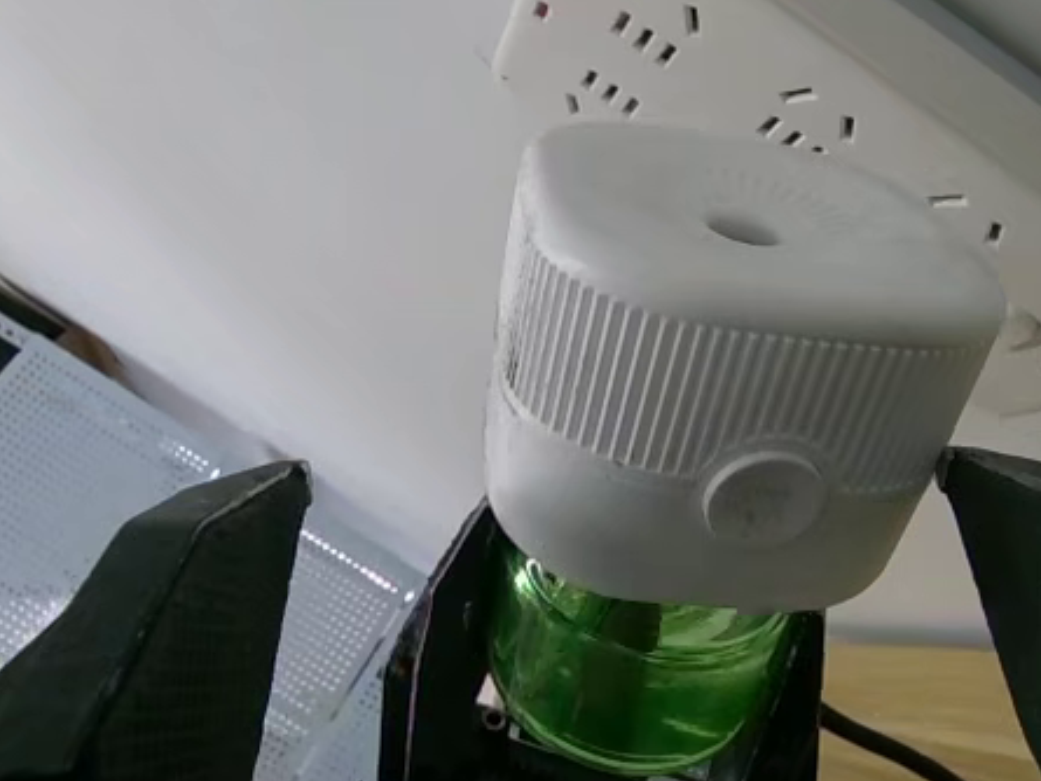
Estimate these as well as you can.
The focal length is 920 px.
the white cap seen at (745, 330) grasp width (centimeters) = 4.7
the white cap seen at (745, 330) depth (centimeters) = 8.0
